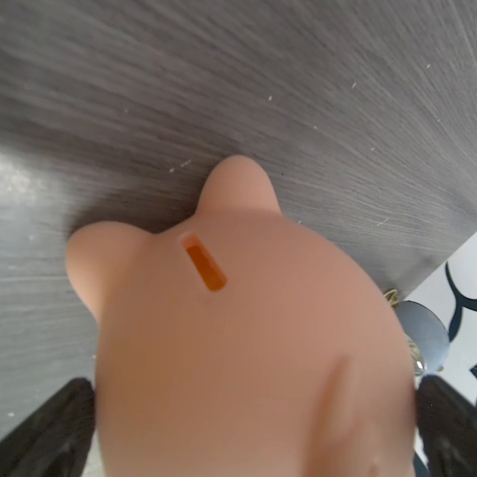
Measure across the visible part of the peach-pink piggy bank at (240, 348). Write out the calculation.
Real span ≈ 8.6 cm
Edges: (96, 375), (396, 319)
Span in the image = √((396 - 96)² + (375 - 319)²) = 305 px
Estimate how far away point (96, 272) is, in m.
0.105
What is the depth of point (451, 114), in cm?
21.3
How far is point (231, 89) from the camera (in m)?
0.116
